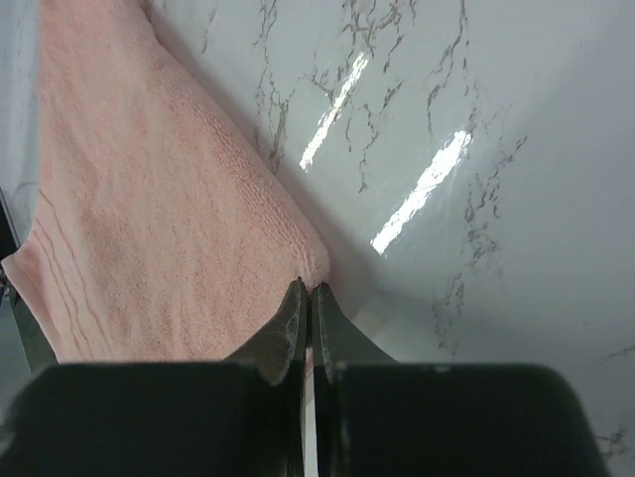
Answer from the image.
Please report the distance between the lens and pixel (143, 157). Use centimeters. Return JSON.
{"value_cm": 23.8}
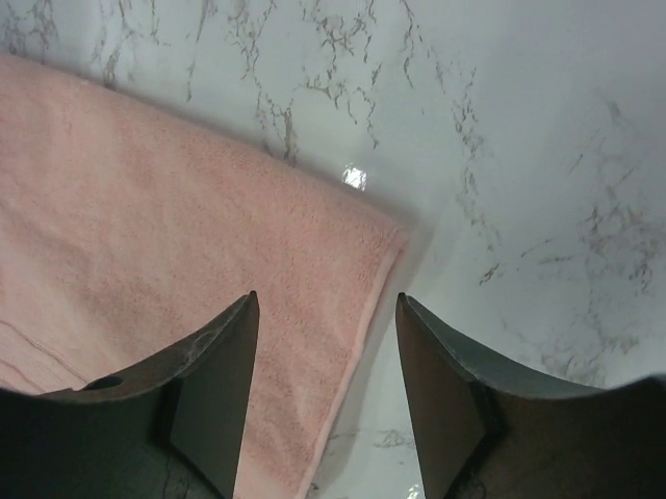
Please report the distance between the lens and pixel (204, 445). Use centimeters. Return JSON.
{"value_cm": 8.8}
